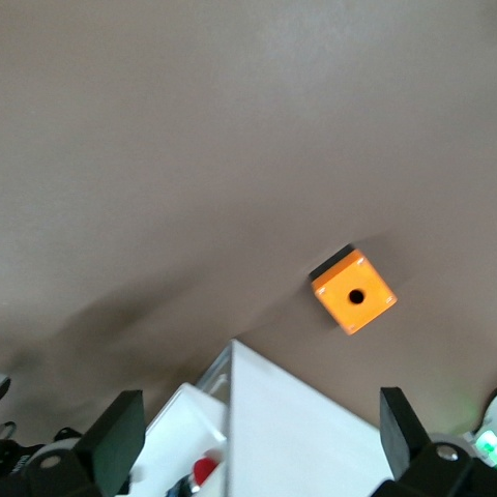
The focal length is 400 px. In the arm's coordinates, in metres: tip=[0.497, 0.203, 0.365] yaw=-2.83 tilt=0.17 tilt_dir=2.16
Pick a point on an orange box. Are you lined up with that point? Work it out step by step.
Orange box: at (346, 284)
Spot straight below the gripper: (262, 217)
Gap right in the image ≈ 0.100 m
Gap up in the image ≈ -0.074 m
Image right, in the arm's axes = (cos(yaw), sin(yaw)) = (cos(-2.83), sin(-2.83)) = (-0.952, -0.307)
Image up, in the arm's axes = (-sin(yaw), cos(yaw)) = (0.307, -0.952)
Move = gap right * image right + gap up * image up = 0.100 * (-0.952, -0.307) + (-0.074) * (0.307, -0.952) = (-0.118, 0.040) m
Goal = tip + move = (0.497, 0.203) + (-0.118, 0.040) = (0.379, 0.243) m
Length of the move = sqrt((-0.118)^2 + 0.040^2) = 0.125 m
Lined up (within 0.02 m)? 0.125 >= 0.02, so no
